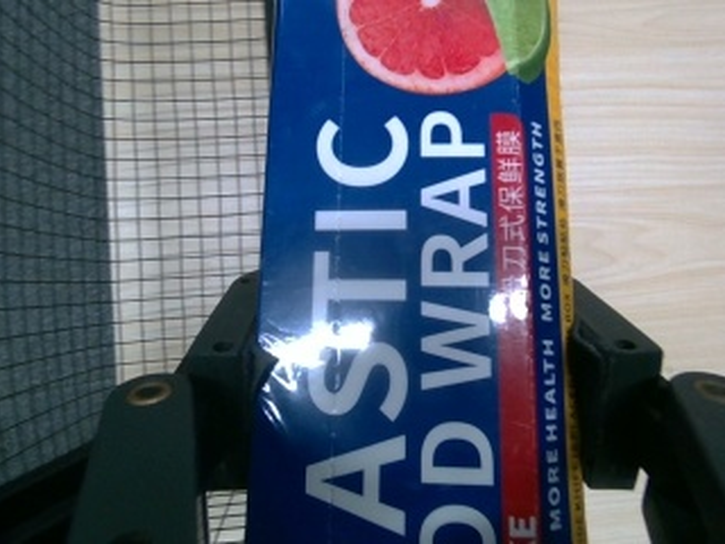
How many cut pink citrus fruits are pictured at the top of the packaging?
There is one cut pink citrus fruit pictured.
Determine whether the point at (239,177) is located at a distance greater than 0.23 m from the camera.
yes
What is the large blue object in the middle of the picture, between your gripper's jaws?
It is a box of plastic food wrap.
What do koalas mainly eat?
Koalas mainly eat eucalyptus leaves.
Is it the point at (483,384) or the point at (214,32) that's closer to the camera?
point at (483,384)
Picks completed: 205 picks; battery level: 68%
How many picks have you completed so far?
205 picks
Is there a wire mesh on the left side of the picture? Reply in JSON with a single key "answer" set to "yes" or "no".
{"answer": "yes"}
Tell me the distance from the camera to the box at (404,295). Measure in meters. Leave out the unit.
0.077
